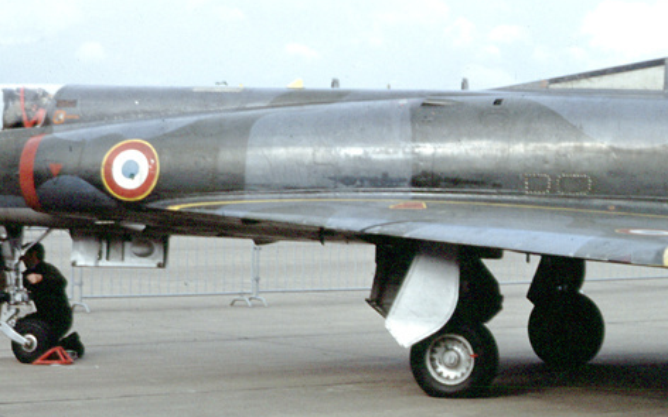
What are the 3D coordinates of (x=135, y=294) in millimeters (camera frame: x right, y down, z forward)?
(-2687, 1163, 20154)

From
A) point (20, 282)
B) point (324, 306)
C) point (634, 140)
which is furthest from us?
point (324, 306)

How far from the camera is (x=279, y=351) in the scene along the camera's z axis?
606 inches

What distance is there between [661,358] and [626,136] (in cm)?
365

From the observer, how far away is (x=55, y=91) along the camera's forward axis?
1420 cm

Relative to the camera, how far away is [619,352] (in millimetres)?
15396

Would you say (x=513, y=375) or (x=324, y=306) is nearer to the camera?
(x=513, y=375)

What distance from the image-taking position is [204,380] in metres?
13.2

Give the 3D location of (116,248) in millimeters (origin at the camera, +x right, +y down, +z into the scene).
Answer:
(-2027, 366, 13895)

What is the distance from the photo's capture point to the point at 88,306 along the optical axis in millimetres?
19826

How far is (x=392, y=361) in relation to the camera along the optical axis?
14.6m

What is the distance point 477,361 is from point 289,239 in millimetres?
2403

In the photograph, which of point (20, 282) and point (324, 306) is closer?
point (20, 282)

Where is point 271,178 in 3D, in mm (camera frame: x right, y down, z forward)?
(-544, -259, 12776)

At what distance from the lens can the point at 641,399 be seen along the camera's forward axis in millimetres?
12138

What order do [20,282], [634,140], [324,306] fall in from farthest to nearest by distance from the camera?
1. [324,306]
2. [20,282]
3. [634,140]

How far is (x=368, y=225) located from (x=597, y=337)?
3.28 metres

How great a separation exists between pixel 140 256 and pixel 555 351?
13.1 feet

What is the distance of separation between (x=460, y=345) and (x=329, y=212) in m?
1.54

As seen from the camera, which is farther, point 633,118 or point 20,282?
point 20,282

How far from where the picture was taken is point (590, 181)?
12078mm

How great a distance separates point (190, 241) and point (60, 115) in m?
19.1

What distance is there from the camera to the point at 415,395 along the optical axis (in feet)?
40.6
